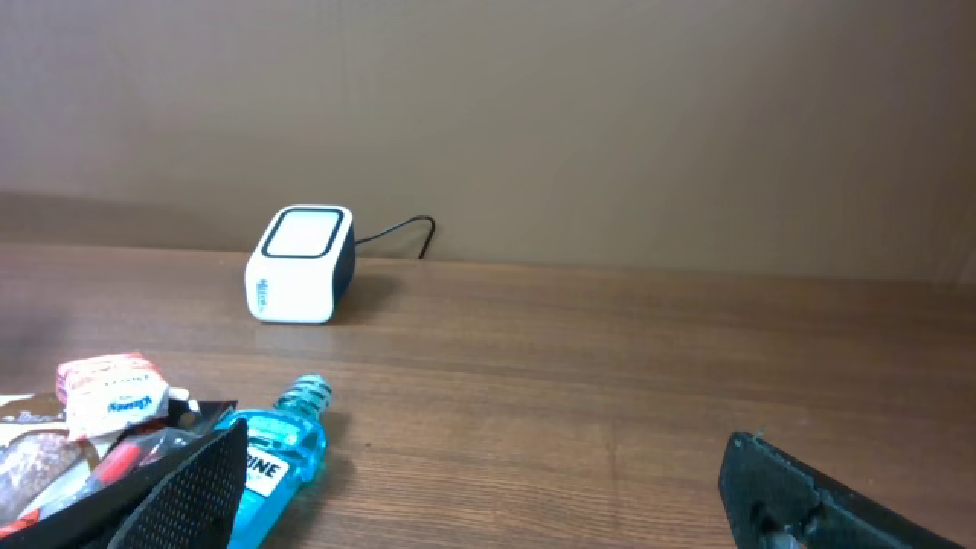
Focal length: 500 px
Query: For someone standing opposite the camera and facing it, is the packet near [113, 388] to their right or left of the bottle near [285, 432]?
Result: right
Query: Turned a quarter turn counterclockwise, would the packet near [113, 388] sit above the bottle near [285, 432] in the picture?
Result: no
